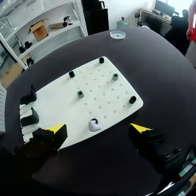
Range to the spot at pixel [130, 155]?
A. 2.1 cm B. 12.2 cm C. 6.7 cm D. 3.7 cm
B.

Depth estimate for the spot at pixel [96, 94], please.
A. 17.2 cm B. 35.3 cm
A.

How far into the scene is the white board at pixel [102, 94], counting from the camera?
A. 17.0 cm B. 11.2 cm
A.

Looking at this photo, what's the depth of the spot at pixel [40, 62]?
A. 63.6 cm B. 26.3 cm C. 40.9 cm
B.

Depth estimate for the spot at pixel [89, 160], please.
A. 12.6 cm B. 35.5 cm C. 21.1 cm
A.

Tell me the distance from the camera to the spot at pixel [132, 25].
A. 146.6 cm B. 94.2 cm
A.

